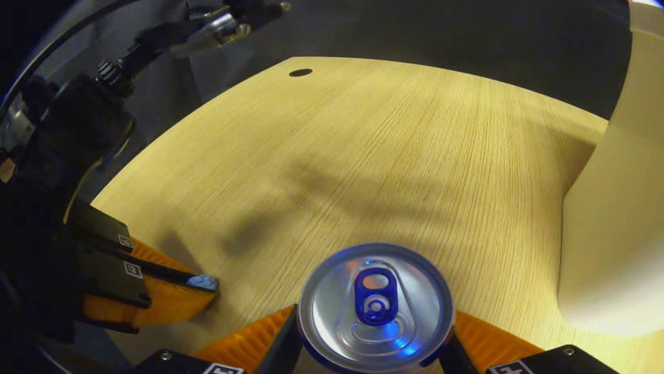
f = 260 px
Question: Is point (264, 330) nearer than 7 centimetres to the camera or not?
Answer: no

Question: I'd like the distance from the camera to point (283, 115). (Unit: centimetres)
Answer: about 41.0 centimetres

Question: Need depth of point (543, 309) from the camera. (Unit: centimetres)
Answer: about 14.4 centimetres

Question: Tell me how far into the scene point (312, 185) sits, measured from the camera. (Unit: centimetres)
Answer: about 28.8 centimetres

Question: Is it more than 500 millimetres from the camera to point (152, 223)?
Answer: no

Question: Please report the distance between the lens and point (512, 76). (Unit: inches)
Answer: about 15.3 inches

